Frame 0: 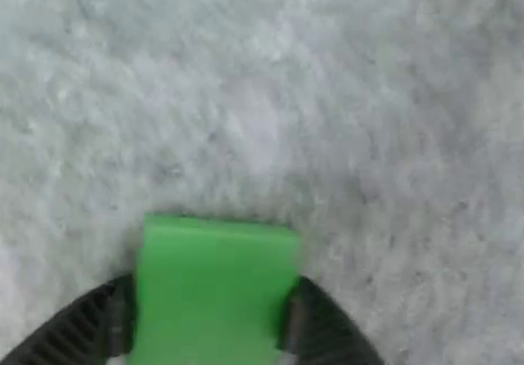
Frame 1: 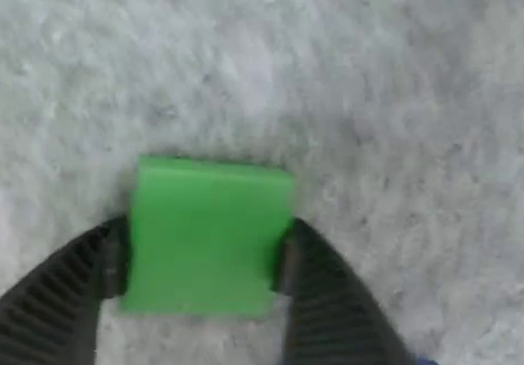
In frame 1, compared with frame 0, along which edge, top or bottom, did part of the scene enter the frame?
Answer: bottom
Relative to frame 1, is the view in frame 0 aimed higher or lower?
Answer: higher
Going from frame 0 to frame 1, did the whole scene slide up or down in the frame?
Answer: up
